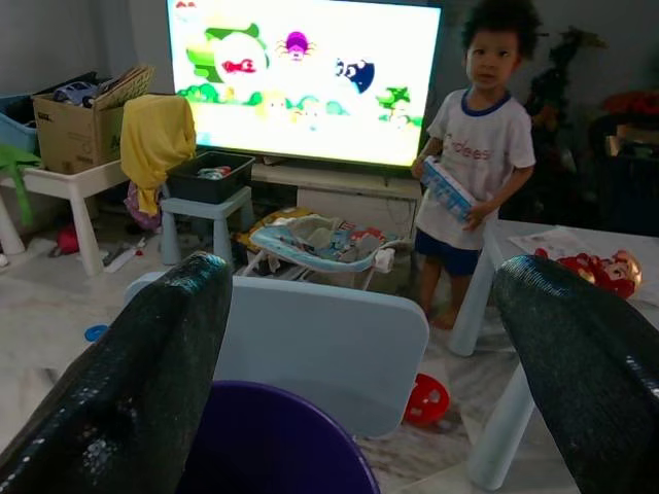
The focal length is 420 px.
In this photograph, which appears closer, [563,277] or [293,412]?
[563,277]

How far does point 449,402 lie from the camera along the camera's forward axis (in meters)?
1.076

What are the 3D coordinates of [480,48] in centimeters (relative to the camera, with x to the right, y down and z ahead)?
(39.0, -49.9, 106.7)

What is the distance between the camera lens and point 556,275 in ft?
0.279

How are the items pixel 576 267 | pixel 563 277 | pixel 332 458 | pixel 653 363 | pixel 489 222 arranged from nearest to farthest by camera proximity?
1. pixel 653 363
2. pixel 563 277
3. pixel 332 458
4. pixel 576 267
5. pixel 489 222

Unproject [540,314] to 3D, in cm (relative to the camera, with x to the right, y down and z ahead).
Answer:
(4.2, 1.4, 8.3)

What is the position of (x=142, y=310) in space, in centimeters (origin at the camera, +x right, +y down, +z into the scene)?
(-3.1, 1.1, 6.9)

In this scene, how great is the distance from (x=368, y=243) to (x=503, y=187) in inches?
20.66

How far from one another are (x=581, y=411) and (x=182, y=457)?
69 millimetres

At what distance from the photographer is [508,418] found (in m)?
0.865

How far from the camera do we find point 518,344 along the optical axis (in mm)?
94

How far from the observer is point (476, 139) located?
118.5 centimetres

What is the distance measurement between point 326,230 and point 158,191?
0.651 m

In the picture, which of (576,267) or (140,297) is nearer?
(140,297)

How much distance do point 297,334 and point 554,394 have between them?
0.421 m

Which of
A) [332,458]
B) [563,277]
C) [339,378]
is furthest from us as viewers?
[339,378]

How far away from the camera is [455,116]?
1.223 m

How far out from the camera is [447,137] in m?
1.255

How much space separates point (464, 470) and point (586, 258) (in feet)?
1.835

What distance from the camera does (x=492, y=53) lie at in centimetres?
106.1

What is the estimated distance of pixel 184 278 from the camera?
81 millimetres

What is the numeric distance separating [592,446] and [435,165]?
48.99 inches

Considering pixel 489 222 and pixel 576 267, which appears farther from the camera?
pixel 489 222
